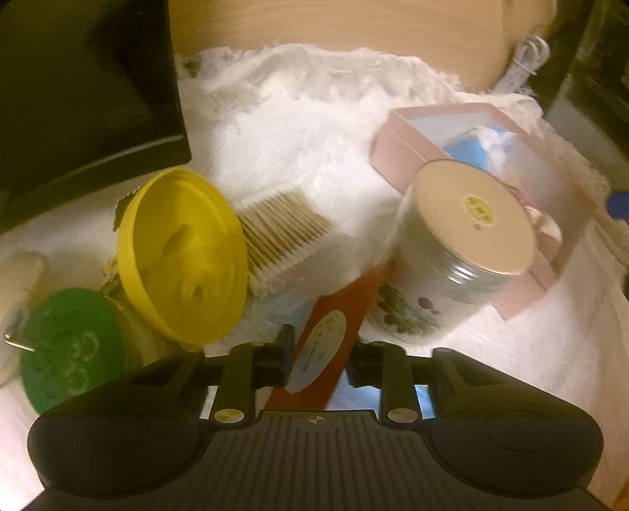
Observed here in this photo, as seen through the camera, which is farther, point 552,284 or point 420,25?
point 420,25

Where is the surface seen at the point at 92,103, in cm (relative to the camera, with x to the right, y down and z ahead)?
(-10.4, -7.3, 9.3)

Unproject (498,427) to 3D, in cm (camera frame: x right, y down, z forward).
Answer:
(4.1, 3.8, 5.0)

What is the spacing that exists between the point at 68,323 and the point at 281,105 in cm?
20.9

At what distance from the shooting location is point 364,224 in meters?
0.24

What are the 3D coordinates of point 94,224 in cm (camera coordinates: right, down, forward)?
(-16.3, -2.6, 17.0)

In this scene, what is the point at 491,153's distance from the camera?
23.5 cm

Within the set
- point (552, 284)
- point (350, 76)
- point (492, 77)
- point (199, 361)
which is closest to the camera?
point (199, 361)

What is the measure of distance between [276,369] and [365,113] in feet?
0.83

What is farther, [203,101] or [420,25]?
[420,25]

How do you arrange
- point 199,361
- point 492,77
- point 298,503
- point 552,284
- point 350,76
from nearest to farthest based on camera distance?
point 298,503 → point 199,361 → point 552,284 → point 350,76 → point 492,77

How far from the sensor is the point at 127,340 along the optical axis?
9.8cm

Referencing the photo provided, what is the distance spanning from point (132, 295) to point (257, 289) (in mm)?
83

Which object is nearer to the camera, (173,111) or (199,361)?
(199,361)

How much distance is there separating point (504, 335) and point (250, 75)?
0.28 m

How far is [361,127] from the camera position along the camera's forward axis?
0.27 meters

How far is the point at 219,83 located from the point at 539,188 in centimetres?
36.6

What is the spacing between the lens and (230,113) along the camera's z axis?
196 mm

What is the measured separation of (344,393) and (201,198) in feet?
0.46

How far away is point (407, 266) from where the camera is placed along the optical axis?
132mm

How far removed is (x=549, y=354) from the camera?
0.19 metres

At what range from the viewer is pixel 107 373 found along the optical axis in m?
0.08

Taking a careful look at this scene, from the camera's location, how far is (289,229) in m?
0.20
